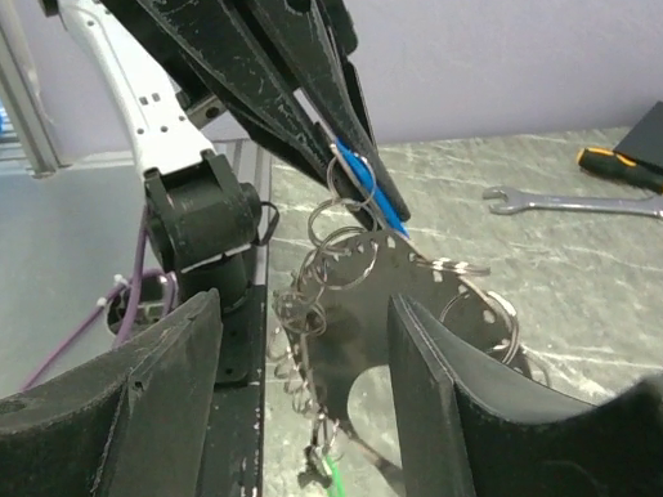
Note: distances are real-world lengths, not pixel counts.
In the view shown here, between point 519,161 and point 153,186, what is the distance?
45.9 cm

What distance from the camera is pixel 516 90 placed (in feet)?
2.38

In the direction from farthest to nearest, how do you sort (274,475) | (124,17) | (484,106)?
(484,106)
(274,475)
(124,17)

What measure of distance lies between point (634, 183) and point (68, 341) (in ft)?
2.04

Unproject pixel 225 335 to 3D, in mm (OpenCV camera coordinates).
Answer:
(-93, 76, 493)

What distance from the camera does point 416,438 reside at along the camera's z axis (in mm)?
104

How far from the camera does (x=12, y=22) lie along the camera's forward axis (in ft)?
2.04

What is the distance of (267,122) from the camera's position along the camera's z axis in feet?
0.59

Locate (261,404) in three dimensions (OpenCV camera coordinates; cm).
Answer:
(-5.6, 12.5, 44.9)

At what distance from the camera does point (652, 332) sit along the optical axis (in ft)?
1.59

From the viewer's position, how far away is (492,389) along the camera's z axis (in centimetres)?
8.0

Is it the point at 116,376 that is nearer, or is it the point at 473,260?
the point at 116,376

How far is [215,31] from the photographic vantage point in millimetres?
167

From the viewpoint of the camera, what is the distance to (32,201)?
2.206 ft

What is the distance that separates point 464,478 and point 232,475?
371 millimetres

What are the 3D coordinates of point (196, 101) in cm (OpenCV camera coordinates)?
(-5.5, -6.0, 22.6)

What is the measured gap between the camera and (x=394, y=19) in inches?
25.78

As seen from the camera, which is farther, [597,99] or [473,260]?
[597,99]

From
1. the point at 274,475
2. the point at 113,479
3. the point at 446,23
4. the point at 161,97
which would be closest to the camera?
the point at 113,479

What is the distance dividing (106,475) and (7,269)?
1.952 ft

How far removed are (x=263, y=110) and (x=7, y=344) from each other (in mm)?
444

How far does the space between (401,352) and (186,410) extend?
45mm

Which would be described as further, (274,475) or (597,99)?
(597,99)
